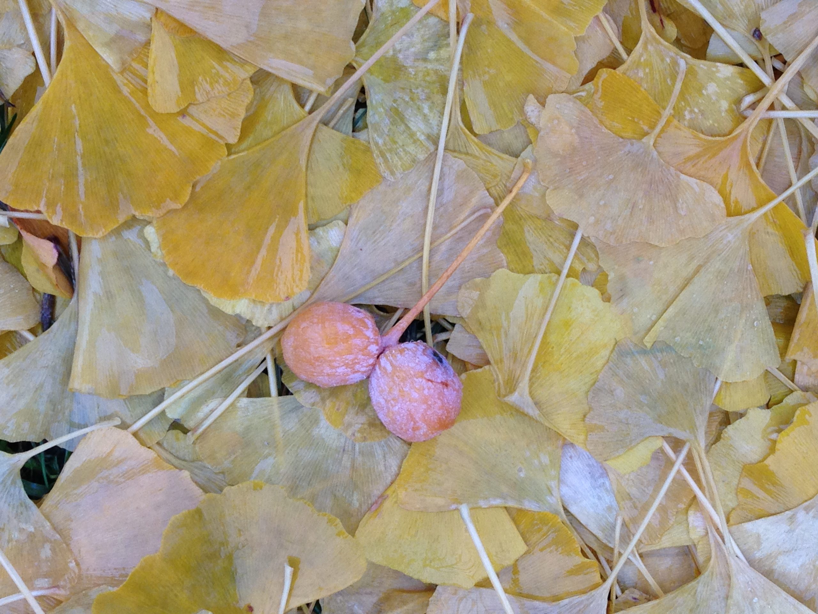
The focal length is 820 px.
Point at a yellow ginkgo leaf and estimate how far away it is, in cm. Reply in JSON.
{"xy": [301, 455], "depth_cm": 21.8}
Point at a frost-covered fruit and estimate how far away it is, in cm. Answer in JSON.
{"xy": [331, 344], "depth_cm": 20.3}
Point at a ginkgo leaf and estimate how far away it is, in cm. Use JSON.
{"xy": [715, 172], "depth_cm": 22.0}
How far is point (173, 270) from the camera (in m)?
0.21
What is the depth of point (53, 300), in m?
0.23
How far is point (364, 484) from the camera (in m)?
0.22
